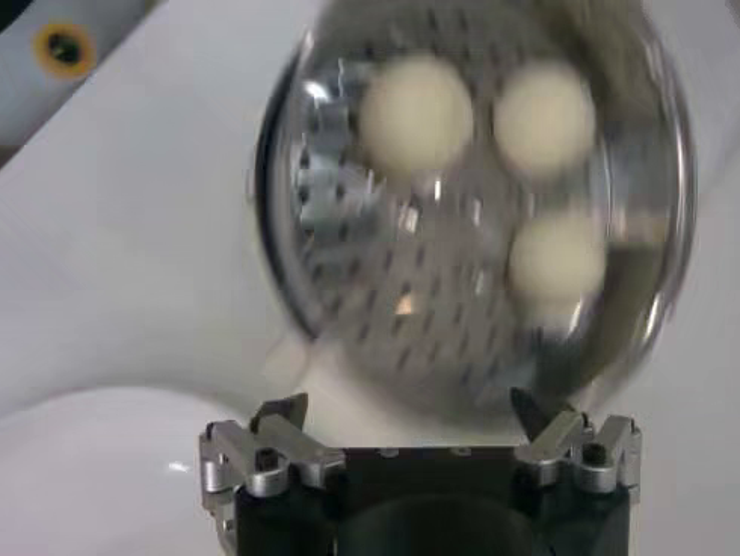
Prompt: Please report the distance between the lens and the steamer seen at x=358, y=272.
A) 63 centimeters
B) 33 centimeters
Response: B) 33 centimeters

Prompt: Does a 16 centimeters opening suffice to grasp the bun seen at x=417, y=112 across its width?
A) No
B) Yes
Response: B) Yes

